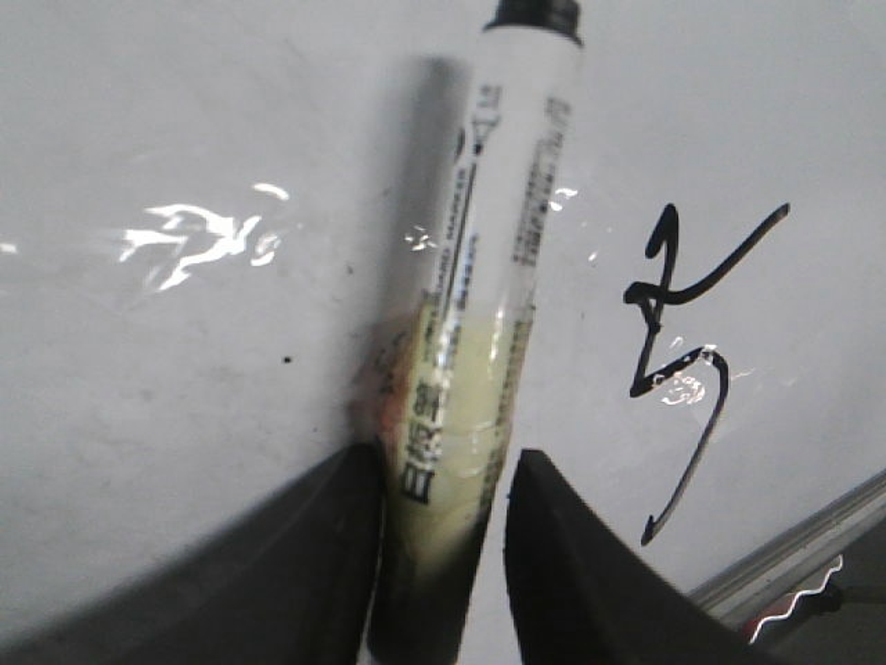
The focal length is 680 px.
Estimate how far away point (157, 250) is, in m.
0.100
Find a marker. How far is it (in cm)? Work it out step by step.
Location: (445, 423)
Edges: (414, 317), (525, 343)
Apparent size = sqrt((525 - 414)^2 + (343 - 317)^2) = 114 px
Physical size: about 1.7 cm
Depth = focal length * physical size / apparent size = 680 * 1.7 / 114 = 10.1 cm
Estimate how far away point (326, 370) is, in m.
0.120
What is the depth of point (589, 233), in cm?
14.9
